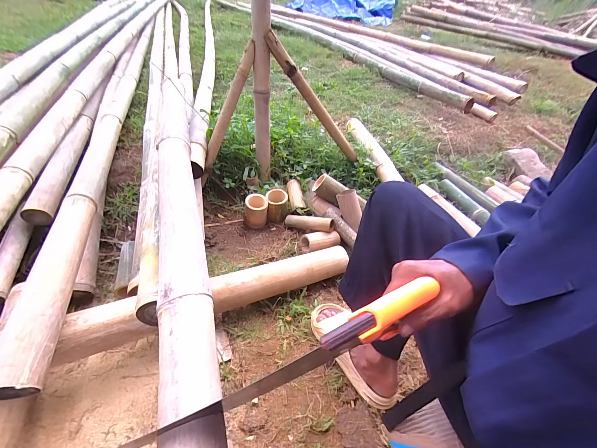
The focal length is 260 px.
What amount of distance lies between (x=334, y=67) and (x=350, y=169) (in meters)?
1.154

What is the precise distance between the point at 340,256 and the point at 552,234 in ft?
1.978

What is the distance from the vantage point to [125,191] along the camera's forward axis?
3.169 ft

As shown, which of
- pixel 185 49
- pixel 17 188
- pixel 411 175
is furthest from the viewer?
pixel 185 49

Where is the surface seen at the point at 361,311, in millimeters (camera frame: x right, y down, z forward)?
(72, 101, 306)

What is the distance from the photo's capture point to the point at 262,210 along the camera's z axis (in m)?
0.892

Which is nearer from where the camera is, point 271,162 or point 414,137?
point 271,162

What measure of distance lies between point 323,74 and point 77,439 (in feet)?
6.578

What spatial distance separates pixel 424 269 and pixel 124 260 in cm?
76.5

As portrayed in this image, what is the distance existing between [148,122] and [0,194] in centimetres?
55.4

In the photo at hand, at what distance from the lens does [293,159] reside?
3.645 feet

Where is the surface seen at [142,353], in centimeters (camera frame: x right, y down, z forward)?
(-35.7, 29.6, 60.6)

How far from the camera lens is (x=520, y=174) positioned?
49.18 inches

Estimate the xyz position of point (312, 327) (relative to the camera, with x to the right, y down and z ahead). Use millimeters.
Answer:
(37, 272, 698)

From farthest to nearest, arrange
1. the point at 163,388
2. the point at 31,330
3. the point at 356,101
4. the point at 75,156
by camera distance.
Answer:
the point at 356,101 → the point at 75,156 → the point at 31,330 → the point at 163,388

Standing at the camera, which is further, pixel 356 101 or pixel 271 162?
pixel 356 101

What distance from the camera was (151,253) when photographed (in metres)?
0.536

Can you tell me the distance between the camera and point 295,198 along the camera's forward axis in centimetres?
100.7

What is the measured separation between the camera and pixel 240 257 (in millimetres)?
850

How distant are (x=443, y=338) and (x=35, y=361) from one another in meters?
0.608

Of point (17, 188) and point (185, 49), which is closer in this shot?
point (17, 188)

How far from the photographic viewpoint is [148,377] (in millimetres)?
568

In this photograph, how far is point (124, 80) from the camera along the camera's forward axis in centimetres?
127.8
